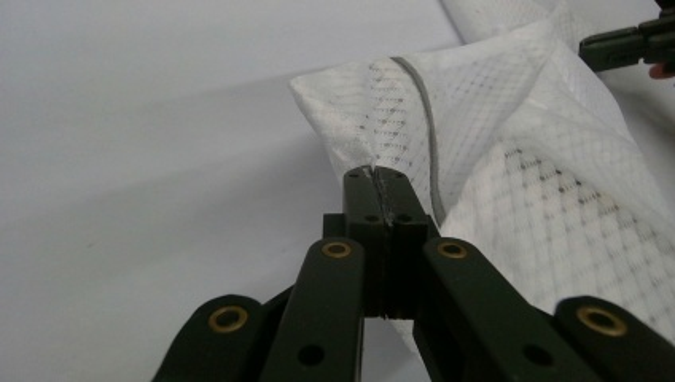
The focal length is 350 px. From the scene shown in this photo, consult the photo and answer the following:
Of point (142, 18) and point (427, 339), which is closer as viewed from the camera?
point (427, 339)

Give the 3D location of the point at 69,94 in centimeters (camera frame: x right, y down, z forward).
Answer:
(-11.5, -4.1, 14.6)

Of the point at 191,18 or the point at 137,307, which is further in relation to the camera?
the point at 191,18

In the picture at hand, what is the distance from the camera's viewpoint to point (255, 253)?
14.6 cm

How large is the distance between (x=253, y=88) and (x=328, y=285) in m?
0.140

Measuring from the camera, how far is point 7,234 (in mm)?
121

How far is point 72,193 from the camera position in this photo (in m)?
0.132

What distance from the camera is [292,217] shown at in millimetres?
158

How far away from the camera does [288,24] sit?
0.660ft

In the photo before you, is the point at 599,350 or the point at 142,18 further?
the point at 142,18

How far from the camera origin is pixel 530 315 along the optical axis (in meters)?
0.057

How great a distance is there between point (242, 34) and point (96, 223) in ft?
0.395

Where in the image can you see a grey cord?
(429, 136)

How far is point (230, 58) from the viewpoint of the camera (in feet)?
0.588

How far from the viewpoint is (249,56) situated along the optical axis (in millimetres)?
184

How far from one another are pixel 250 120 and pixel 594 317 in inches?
5.99

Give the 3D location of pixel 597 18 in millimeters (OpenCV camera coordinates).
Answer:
(269, -179, 355)

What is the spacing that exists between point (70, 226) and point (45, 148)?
0.116 ft

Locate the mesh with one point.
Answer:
(518, 159)
